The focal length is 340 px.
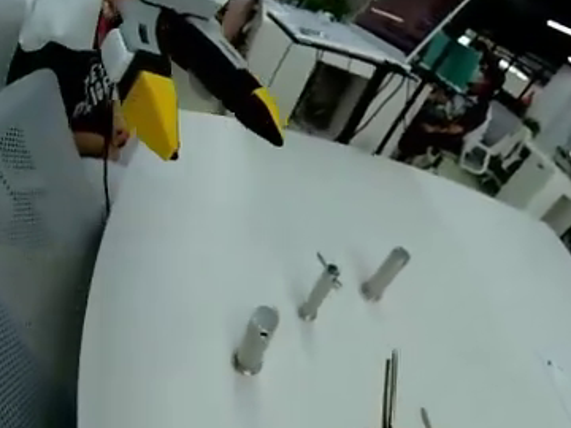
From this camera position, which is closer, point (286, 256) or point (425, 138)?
point (286, 256)

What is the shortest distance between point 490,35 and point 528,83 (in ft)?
13.57

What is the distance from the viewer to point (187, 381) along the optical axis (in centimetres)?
22.2

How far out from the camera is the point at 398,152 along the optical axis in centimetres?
237.9

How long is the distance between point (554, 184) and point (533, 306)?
9.964ft

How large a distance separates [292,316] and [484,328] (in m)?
0.27

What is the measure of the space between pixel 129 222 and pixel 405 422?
32.8 cm

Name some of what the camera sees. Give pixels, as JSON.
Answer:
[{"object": "cotter pin", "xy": [387, 381]}]

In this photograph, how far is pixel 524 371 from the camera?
0.33 meters

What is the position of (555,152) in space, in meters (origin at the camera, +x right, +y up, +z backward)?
(4.030, 1.209, -3.968)

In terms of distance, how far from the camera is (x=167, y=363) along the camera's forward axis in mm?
227

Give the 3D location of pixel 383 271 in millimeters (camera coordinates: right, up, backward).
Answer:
(99, -58, -330)

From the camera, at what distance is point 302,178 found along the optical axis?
19.40 inches

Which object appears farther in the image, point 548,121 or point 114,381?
point 548,121

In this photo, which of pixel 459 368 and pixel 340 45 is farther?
pixel 340 45

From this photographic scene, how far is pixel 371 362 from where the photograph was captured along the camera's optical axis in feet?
0.93

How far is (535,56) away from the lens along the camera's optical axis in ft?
13.45

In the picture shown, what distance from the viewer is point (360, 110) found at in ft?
2.97
